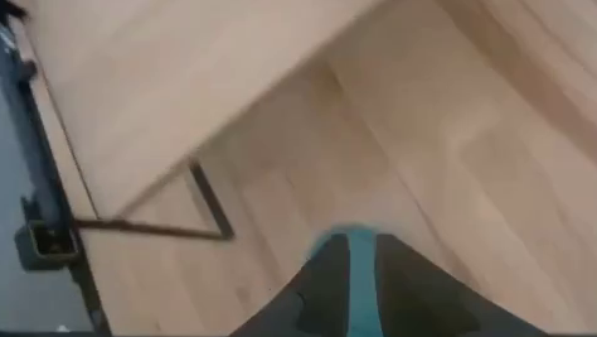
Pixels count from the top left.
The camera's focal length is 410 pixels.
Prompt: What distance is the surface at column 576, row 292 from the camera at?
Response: Roughly 10.7 inches.

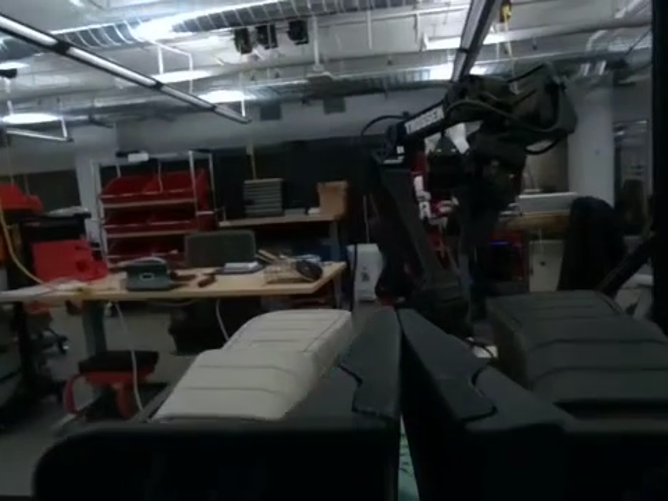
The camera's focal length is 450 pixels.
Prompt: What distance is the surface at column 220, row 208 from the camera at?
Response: Roughly 212.7 inches.

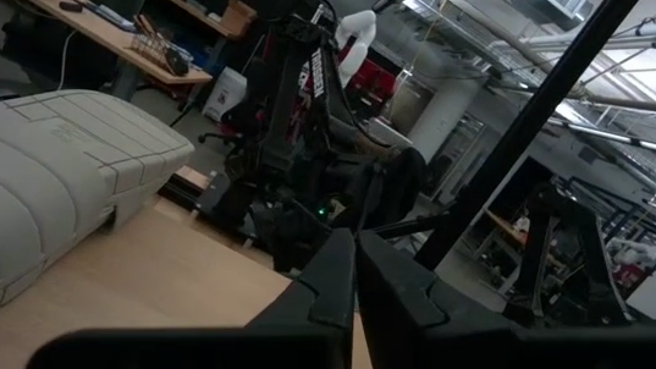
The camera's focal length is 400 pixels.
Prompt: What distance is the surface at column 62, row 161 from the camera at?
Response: Roughly 8.9 inches.

